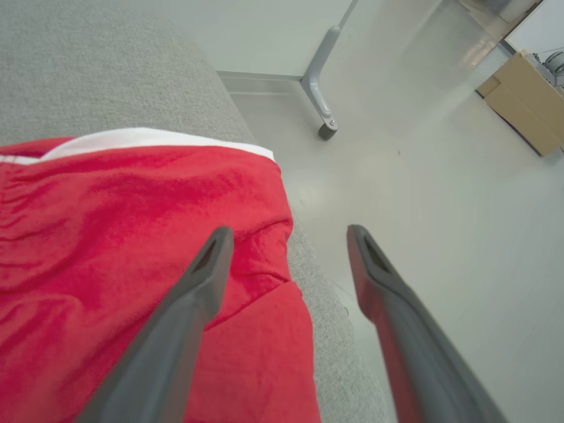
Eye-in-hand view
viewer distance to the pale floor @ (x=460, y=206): 1.16 m.
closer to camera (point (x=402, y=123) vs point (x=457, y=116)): Point (x=402, y=123).
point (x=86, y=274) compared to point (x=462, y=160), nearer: Point (x=86, y=274).
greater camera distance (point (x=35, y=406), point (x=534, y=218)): Point (x=534, y=218).
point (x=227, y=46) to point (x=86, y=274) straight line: 0.71 m.
